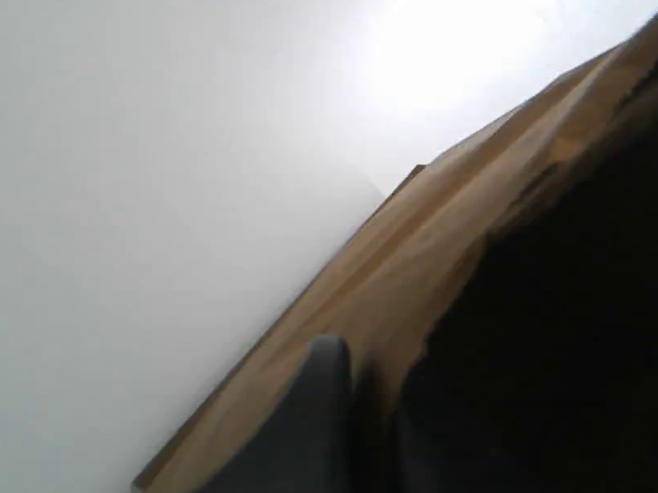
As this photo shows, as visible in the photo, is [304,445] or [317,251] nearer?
[304,445]

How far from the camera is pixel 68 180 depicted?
0.353 m

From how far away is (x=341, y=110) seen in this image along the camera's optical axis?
1.390 ft

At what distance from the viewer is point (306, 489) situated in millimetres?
73

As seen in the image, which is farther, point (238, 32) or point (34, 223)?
point (238, 32)

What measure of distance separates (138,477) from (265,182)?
15.8 cm

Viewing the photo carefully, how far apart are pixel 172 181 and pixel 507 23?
26.7 centimetres

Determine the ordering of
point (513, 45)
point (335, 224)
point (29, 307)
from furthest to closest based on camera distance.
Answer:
point (513, 45), point (335, 224), point (29, 307)

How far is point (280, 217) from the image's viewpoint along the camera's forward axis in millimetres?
388

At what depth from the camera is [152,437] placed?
13.07 inches

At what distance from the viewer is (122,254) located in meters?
0.352

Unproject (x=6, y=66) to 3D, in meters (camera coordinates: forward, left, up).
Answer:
(0.360, 0.156, 0.088)

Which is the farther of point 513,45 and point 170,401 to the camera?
point 513,45

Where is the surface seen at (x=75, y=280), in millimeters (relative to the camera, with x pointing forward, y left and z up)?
(341, 116, -15)

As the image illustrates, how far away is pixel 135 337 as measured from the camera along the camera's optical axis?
1.123 feet

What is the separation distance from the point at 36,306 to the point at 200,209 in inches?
3.51

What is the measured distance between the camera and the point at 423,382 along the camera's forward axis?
99 millimetres

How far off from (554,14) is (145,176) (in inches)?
12.76

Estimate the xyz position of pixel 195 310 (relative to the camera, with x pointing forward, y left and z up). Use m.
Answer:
(0.356, 0.064, -0.031)

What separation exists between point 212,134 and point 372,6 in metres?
0.146

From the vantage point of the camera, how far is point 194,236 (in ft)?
1.205

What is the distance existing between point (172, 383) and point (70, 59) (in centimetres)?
17.1

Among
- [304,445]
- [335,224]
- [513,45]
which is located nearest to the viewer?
[304,445]
